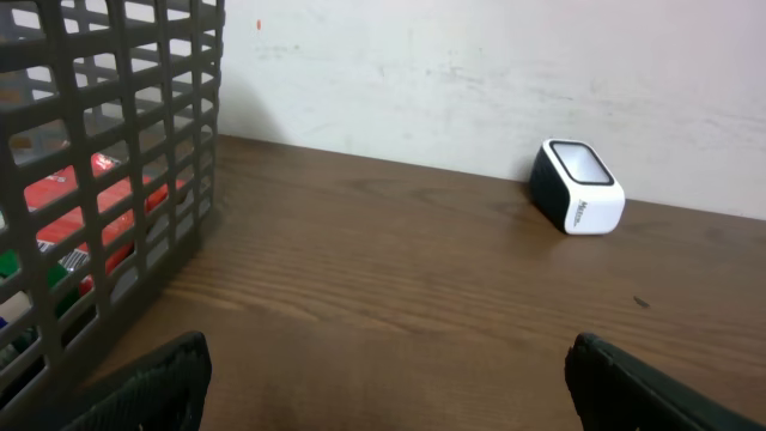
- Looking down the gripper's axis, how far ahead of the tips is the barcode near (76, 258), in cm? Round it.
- 10 cm.
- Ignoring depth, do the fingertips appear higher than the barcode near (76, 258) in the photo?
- No.
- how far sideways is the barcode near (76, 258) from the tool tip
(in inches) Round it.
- 7 in left.
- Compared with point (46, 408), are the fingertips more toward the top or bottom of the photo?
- Top.
